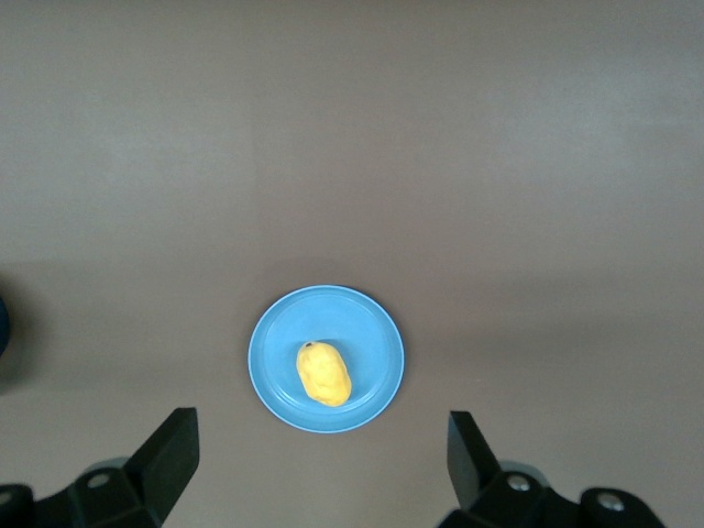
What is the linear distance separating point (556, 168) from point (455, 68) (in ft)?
0.57

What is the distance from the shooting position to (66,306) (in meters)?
0.55

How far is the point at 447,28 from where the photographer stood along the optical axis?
502mm

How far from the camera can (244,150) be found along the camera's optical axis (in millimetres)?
520

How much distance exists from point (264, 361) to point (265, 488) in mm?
189

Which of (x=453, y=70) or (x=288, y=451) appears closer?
(x=453, y=70)

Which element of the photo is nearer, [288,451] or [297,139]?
[297,139]

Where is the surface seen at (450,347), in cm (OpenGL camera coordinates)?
(12.6, -10.7, -56.0)

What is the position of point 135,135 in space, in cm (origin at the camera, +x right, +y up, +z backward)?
(-26.7, 15.9, -51.6)

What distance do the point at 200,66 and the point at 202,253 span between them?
0.23 meters

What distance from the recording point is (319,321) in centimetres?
54.8

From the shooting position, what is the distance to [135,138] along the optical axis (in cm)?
51.7

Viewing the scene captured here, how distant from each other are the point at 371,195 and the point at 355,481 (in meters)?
0.39

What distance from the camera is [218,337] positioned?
55.7 cm

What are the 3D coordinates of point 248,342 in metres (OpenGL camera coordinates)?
(-0.140, -0.101, -0.559)

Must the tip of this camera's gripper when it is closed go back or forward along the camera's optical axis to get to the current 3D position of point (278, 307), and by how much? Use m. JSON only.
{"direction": "forward", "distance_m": 0.371}

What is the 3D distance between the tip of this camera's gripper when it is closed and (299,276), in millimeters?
390

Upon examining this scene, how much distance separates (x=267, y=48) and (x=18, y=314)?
465 mm

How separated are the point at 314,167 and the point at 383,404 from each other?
0.31 m

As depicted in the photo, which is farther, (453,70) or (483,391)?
(483,391)

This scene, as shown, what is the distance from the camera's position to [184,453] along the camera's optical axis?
0.451 feet

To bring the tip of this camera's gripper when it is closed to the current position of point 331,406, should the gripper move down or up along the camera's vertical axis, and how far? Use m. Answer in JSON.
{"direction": "down", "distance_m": 0.125}

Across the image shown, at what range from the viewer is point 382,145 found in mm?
522

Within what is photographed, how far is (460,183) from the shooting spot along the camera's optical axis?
20.85 inches

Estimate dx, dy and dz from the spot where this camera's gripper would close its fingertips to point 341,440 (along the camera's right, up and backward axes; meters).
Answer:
(-0.007, -0.178, -0.413)
